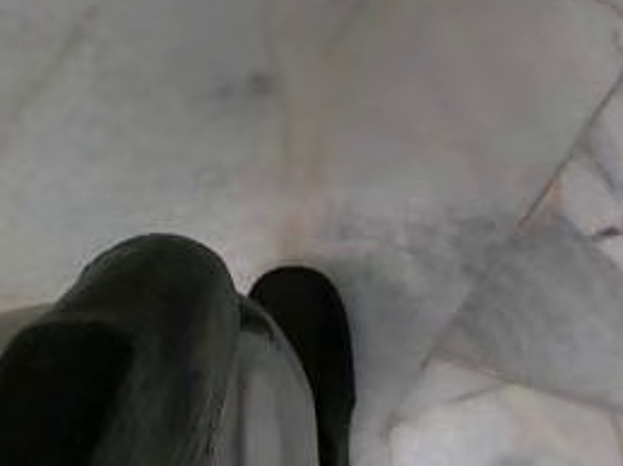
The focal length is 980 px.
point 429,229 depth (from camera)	619 mm
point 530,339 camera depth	610 mm
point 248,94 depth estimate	635 mm
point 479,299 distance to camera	615 mm
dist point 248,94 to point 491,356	229 mm
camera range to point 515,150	612 mm
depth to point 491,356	613 mm
